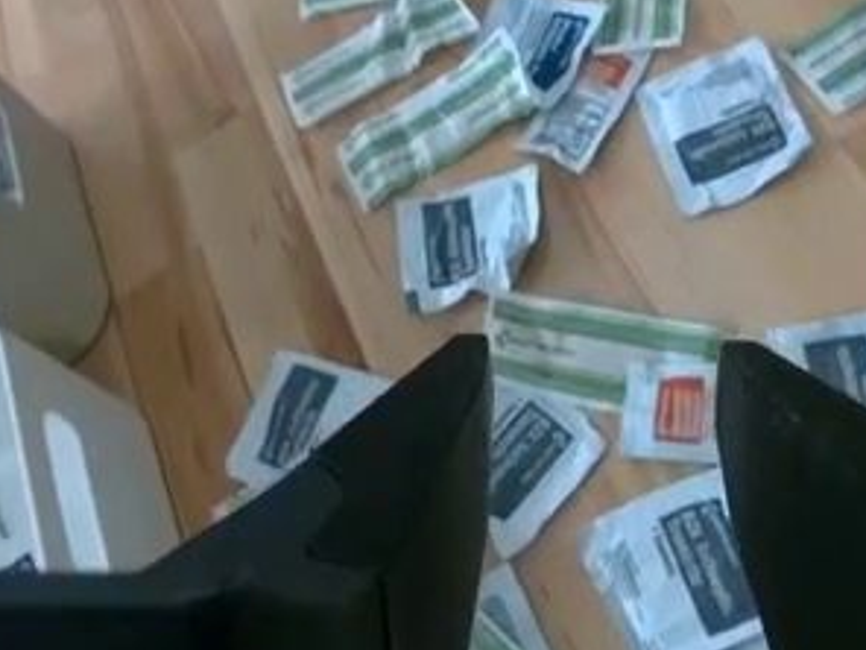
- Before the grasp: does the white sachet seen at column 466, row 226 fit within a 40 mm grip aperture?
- No
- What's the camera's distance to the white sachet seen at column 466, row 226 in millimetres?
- 347 mm
